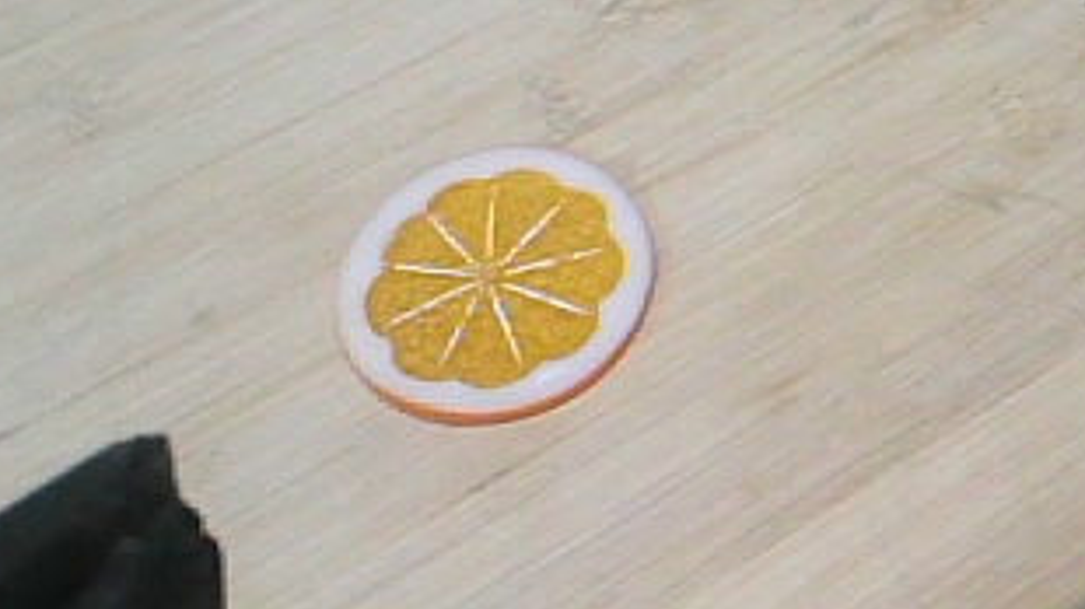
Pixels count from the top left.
How wide is the orange near column 498, row 278 from the gripper's point of view? I need it in centimetres. Digits only. Answer: 6
